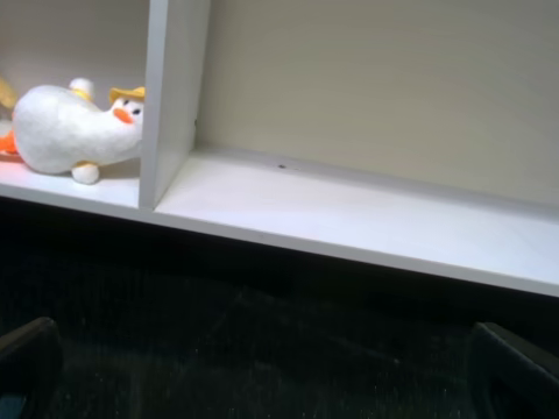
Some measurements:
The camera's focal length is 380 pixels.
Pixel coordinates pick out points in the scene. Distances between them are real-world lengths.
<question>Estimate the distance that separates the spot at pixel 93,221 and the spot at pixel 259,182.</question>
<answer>about 20.0 centimetres</answer>
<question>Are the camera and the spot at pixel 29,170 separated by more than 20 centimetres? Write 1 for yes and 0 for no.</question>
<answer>1</answer>
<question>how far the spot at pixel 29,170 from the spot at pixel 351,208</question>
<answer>about 30.5 centimetres</answer>
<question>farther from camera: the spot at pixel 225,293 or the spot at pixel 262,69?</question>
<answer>the spot at pixel 262,69</answer>
